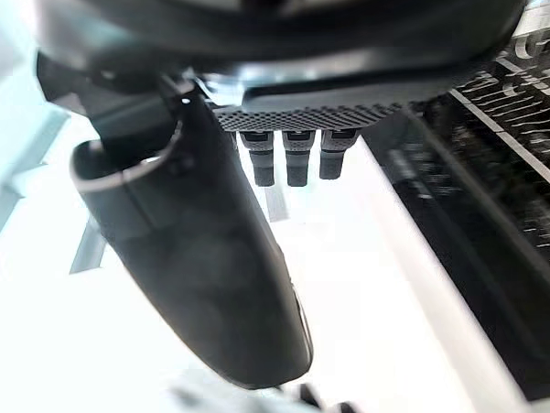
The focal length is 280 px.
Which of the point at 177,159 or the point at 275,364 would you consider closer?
the point at 177,159

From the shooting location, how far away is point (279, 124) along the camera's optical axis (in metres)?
0.08

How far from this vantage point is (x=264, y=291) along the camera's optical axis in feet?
0.21

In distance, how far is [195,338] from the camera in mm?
68

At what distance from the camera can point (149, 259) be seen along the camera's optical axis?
0.06 metres

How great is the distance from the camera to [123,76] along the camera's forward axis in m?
0.05

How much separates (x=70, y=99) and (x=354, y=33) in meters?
0.05

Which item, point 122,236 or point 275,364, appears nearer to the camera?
point 122,236

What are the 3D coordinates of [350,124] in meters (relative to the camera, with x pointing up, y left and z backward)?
(0.025, -0.022, -0.082)

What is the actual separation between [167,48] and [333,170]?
13.4 cm

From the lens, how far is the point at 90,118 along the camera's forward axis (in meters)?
0.05

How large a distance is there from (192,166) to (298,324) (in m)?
0.06

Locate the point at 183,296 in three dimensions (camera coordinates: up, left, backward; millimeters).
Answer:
(-20, 20, -61)

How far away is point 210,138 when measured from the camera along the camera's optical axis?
0.05 metres

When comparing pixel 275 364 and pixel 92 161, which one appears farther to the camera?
pixel 275 364

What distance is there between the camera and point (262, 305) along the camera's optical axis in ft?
0.22

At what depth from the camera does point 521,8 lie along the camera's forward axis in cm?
4.6

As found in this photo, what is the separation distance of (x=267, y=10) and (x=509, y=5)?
4.1 cm

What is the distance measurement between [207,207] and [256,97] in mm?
23

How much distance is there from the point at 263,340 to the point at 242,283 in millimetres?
21

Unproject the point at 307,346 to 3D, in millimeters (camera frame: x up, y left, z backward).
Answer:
(-44, -10, -85)
